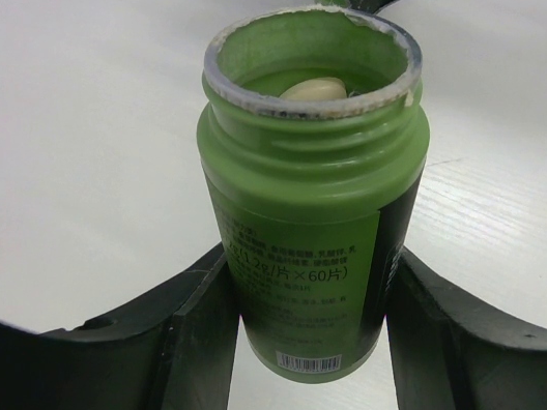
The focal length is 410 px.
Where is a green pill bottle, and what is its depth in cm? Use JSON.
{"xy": [315, 179], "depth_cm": 7.2}
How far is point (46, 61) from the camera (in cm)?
35.6
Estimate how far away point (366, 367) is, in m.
0.28
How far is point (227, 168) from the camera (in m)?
0.08
